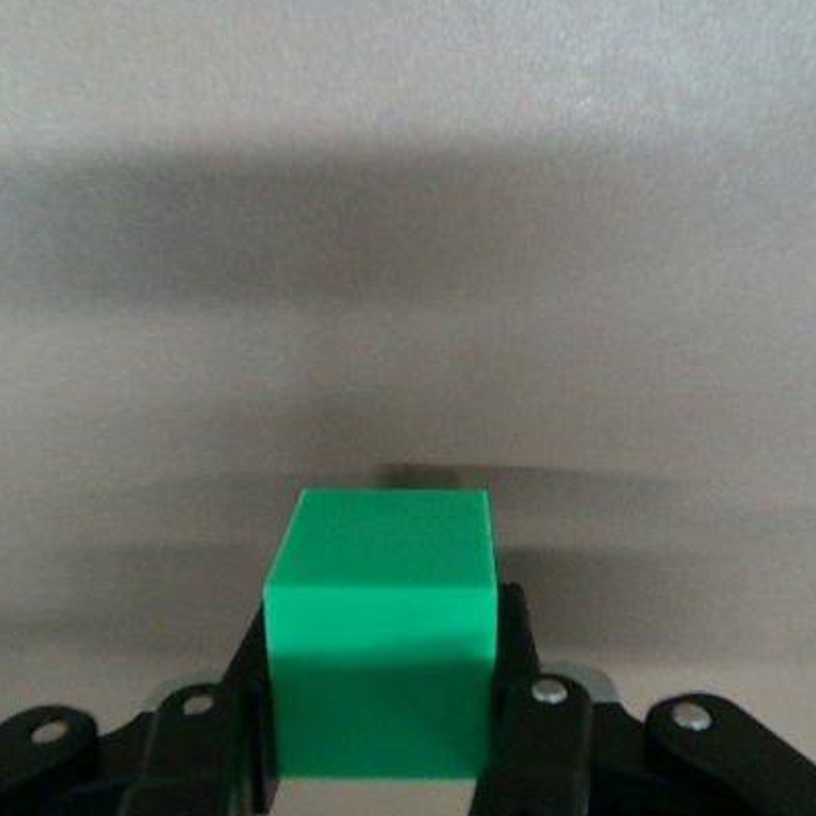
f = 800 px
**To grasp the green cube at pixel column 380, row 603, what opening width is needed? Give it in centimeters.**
The physical width of the green cube at pixel column 380, row 603 comes out to 3.4 cm.

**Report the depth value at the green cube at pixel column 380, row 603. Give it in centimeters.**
The scene depth at the green cube at pixel column 380, row 603 is 11.6 cm.

